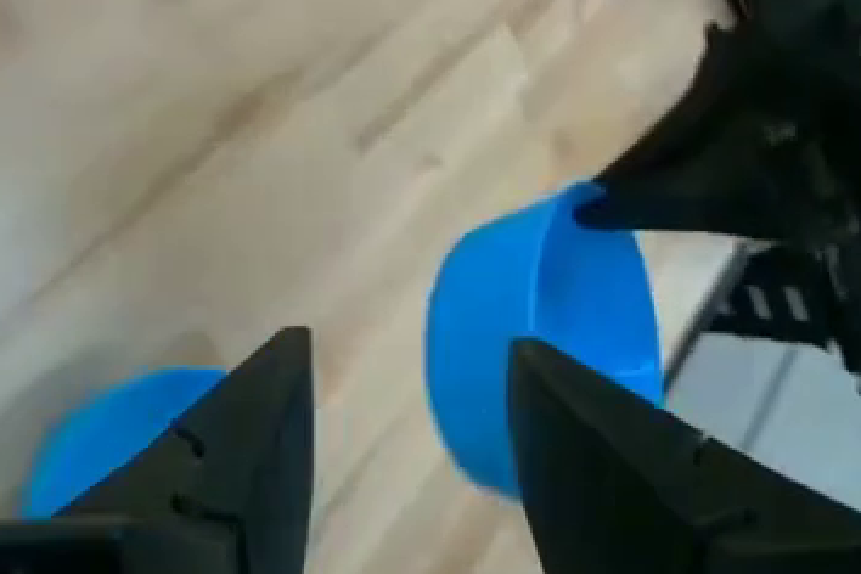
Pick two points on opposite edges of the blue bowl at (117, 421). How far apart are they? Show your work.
Physical span ≈ 8.9 cm
Edge pixels: (25, 490), (197, 367)
Apparent span = √((197 - 25)² + (490 - 367)²) = 211 px
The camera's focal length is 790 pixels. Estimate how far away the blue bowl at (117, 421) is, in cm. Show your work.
Distance = focal length × physical span / apparent span = 790 × 8.9 / 211 = 33.3 cm
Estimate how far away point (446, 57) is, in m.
0.529
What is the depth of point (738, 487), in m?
0.065
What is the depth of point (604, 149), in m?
0.654
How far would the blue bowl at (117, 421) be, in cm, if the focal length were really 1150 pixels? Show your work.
Distance = focal length × physical span / apparent span = 1150 × 8.9 / 211 = 48.5 cm
